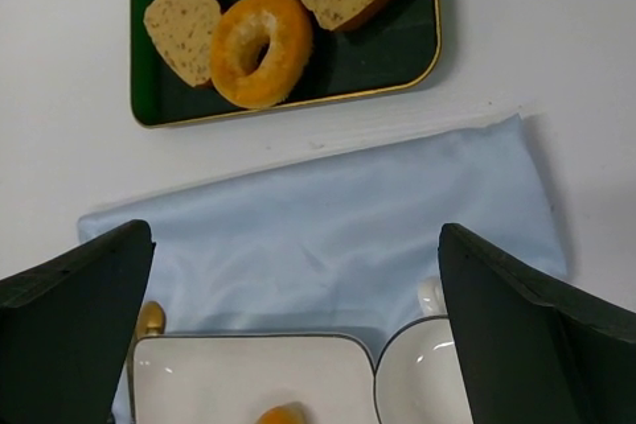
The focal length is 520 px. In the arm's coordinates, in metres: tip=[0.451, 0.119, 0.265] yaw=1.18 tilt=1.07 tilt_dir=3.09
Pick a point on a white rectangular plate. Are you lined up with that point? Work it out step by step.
White rectangular plate: pixel (202, 388)
Where the gripper would land if lowered vertically: (493, 226)
Gap right in the picture ≈ -0.251 m
Gap up in the picture ≈ -0.145 m
Picture right, in the arm's axes = (cos(yaw), sin(yaw)) = (cos(1.18), sin(1.18)) = (0.381, 0.925)
Picture up, in the arm's axes = (-sin(yaw), cos(yaw)) = (-0.925, 0.381)
Move = gap right × picture right + gap up × picture up = -0.251 × (0.381, 0.925) + (-0.145) × (-0.925, 0.381) = (0.038, -0.287) m
New position = tip + move = (0.451, 0.119) + (0.038, -0.287) = (0.489, -0.168) m
Distance to move = √(0.038² + (-0.287)²) = 0.290 m
Lined up (within 0.02 m)? 0.290 ≥ 0.02, so no
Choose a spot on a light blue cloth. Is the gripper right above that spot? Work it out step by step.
Light blue cloth: pixel (320, 243)
Where the gripper would land if lowered vertically: (493, 226)
Gap right in the picture ≈ -0.132 m
Gap up in the picture ≈ -0.014 m
Picture right, in the arm's axes = (cos(yaw), sin(yaw)) = (cos(1.18), sin(1.18)) = (0.381, 0.925)
Picture up, in the arm's axes = (-sin(yaw), cos(yaw)) = (-0.925, 0.381)
Move = gap right × picture right + gap up × picture up = -0.132 × (0.381, 0.925) + (-0.014) × (-0.925, 0.381) = (-0.037, -0.127) m
New position = tip + move = (0.451, 0.119) + (-0.037, -0.127) = (0.414, -0.008) m
Distance to move = √((-0.037)² + (-0.127)²) = 0.132 m
Lined up (within 0.02 m)? 0.132 ≥ 0.02, so no
